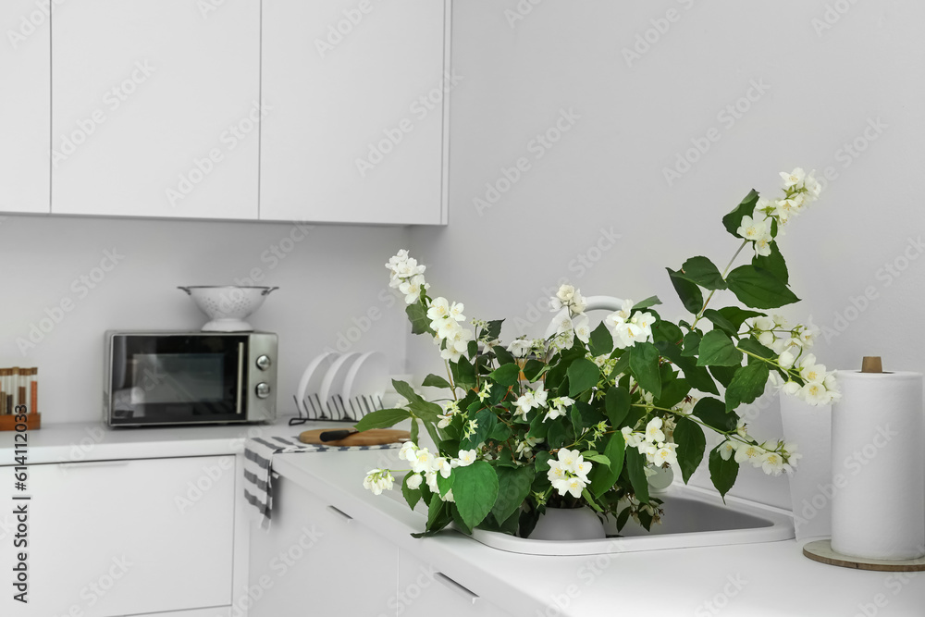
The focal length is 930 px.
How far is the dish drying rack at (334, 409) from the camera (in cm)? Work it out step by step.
Opposite edges: (298, 410), (383, 405)
Physical size ≈ 23.8 cm
Apparent size = √((383 − 298)² + (410 − 405)²) = 85 px
Depth = focal length × physical size / apparent size = 930 × 23.8 / 85 = 260.4 cm
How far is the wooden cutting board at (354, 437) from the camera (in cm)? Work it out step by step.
Opposite edges: (297, 438), (409, 437)
Physical size ≈ 26.8 cm
Apparent size = √((409 − 297)² + (438 − 437)²) = 112 px
Depth = focal length × physical size / apparent size = 930 × 26.8 / 112 = 222.5 cm
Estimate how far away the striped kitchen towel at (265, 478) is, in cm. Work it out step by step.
Opposite edges: (261, 524), (400, 444)
Physical size ≈ 35.9 cm
Apparent size = √((400 − 261)² + (524 − 444)²) = 160 px
Depth = focal length × physical size / apparent size = 930 × 35.9 / 160 = 208.7 cm
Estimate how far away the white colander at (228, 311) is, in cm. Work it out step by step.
Opposite edges: (178, 288), (277, 288)
Physical size ≈ 27.2 cm
Apparent size = 277 − 178 = 99 px
Depth = focal length × physical size / apparent size = 930 × 27.2 / 99 = 255.5 cm
